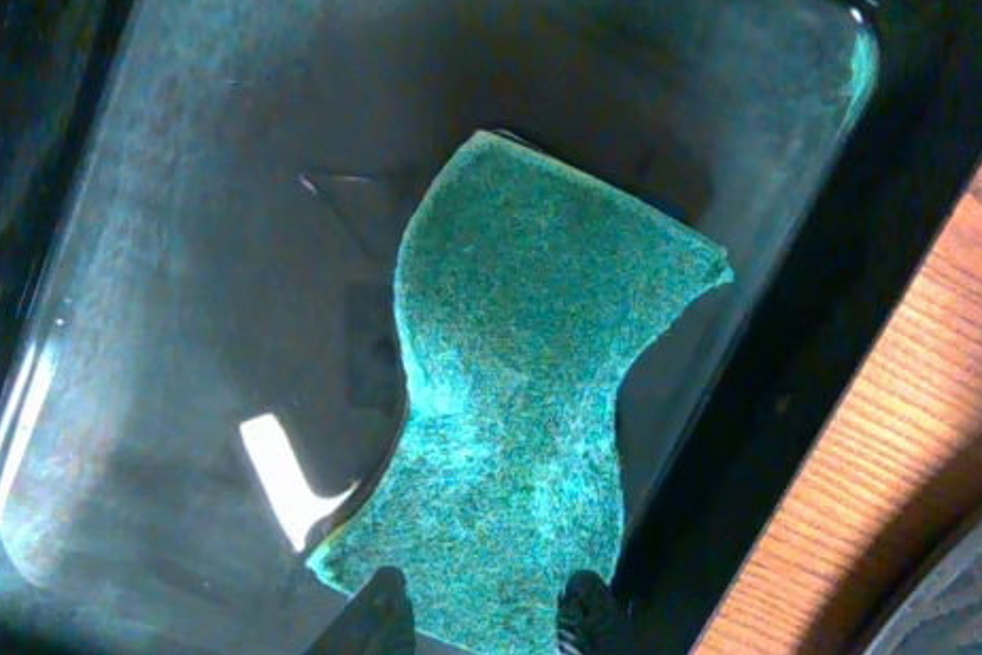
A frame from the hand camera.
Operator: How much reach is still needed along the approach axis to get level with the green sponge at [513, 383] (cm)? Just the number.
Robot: 7.6
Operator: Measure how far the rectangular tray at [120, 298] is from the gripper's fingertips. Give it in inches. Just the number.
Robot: 5.2
